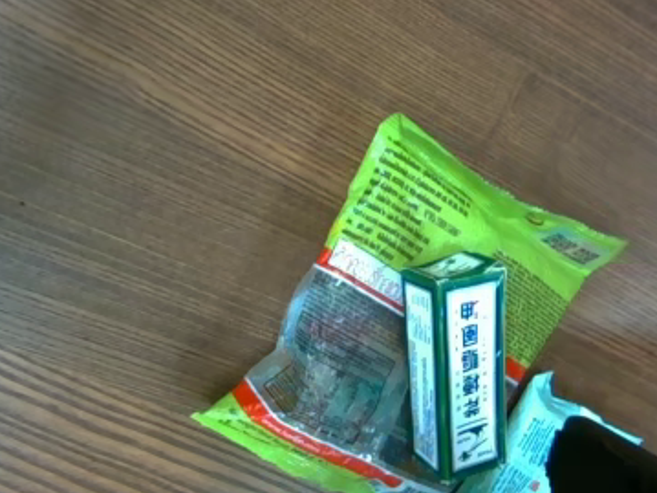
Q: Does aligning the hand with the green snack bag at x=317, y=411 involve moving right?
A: yes
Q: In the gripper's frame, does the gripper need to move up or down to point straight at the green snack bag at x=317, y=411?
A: down
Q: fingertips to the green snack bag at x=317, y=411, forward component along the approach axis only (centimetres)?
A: 12.3 centimeters
